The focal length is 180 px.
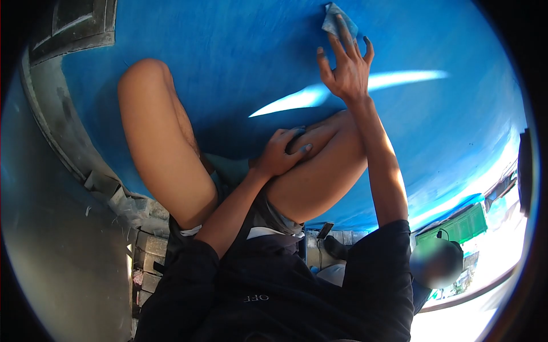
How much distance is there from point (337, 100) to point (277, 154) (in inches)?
7.77

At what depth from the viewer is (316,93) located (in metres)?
0.357

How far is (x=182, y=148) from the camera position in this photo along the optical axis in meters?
0.310

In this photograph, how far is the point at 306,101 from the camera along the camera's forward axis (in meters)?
0.379

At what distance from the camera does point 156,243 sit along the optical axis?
0.771 meters

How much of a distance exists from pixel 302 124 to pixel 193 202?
0.324 meters

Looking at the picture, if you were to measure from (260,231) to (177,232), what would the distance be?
0.197 metres

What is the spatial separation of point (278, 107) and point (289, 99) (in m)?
0.036

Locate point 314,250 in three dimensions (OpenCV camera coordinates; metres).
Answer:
(0.332, 0.517, 1.055)

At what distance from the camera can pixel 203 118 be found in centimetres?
43.7

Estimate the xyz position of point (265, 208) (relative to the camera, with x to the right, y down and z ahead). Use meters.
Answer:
(0.003, 0.089, 0.433)

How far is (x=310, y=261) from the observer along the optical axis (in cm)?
103.4

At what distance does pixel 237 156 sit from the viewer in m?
0.529

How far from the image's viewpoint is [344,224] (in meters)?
1.089

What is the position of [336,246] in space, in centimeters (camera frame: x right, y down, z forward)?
(49.8, 50.7, 105.7)

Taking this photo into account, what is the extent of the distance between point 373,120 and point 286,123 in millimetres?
229

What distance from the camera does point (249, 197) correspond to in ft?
1.302

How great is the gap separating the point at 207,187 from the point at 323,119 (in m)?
0.325
